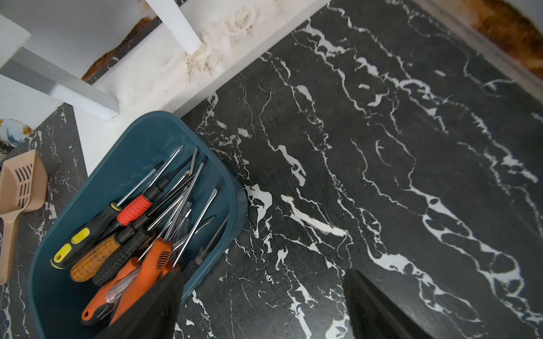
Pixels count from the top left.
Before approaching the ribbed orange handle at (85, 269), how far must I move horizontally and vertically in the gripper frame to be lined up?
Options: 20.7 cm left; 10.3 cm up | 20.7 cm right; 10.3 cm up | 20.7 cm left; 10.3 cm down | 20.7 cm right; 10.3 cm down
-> 20.7 cm left; 10.3 cm down
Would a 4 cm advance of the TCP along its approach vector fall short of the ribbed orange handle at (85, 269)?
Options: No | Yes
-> Yes
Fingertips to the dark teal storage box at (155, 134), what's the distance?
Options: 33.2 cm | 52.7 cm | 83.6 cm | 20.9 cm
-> 20.9 cm
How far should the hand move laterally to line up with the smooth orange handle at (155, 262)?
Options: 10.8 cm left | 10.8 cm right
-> 10.8 cm left
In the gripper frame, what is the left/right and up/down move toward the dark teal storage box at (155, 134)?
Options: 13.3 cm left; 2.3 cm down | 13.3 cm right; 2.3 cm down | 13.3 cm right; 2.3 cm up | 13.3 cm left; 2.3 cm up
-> 13.3 cm left; 2.3 cm up
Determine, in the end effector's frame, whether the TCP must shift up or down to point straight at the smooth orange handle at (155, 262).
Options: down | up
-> down
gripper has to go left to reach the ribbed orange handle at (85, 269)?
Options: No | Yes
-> Yes
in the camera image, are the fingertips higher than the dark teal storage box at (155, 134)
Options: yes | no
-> no
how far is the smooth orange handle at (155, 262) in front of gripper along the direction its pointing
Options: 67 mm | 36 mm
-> 67 mm
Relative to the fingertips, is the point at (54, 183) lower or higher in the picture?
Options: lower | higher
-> higher
